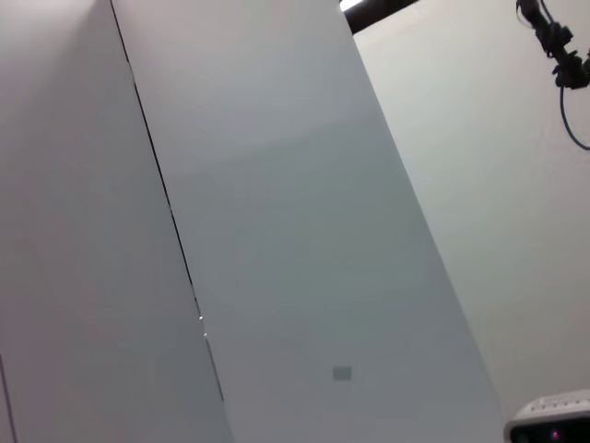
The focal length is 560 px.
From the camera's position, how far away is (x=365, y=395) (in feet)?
2.796

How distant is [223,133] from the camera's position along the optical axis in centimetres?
99.7

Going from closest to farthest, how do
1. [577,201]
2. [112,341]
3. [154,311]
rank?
[112,341] < [154,311] < [577,201]

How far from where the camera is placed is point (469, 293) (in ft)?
7.121

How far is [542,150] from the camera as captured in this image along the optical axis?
2.035m

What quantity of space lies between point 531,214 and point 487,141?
31.8cm

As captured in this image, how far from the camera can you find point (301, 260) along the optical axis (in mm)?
916

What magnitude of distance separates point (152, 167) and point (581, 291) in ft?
5.584

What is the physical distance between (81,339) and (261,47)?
59.0 centimetres

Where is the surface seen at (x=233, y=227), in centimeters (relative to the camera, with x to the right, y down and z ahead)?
(-9.5, 0.6, 96.2)

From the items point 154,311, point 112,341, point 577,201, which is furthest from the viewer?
point 577,201

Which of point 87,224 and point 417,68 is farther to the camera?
point 417,68

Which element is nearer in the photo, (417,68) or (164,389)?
(164,389)

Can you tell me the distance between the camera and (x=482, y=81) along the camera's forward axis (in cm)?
210.0

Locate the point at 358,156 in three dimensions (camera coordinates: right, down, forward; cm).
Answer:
(11.3, -11.1, 91.6)

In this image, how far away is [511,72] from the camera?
2.065m

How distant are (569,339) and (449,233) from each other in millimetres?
564

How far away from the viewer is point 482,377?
809 millimetres

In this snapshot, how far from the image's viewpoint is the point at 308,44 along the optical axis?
974mm

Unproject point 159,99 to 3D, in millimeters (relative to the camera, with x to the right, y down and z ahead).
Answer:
(-239, -232, 1046)

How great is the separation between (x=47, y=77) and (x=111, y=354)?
409mm

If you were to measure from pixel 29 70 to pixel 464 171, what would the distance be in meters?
1.710

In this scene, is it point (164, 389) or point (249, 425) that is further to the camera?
point (249, 425)
